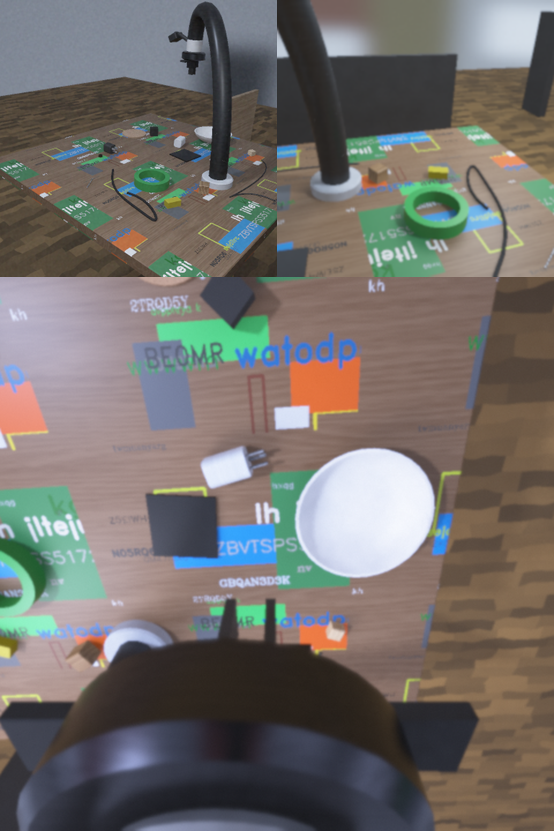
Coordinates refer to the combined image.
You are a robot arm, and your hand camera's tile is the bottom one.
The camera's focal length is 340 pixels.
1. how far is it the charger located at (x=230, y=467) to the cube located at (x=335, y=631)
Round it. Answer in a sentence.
In the real scene, the charger located at (x=230, y=467) and the cube located at (x=335, y=631) are separated by 25 centimeters, point to point.
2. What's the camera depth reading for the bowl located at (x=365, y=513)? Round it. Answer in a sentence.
The distance between the lens and the bowl located at (x=365, y=513) is 39 centimeters.
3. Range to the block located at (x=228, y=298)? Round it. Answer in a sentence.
From the lens, the block located at (x=228, y=298) is about 27 centimeters away.
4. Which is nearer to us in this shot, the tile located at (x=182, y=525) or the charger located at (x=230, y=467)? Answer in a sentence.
From the camera's viewpoint, the closer of the tile located at (x=182, y=525) and the charger located at (x=230, y=467) is the charger.
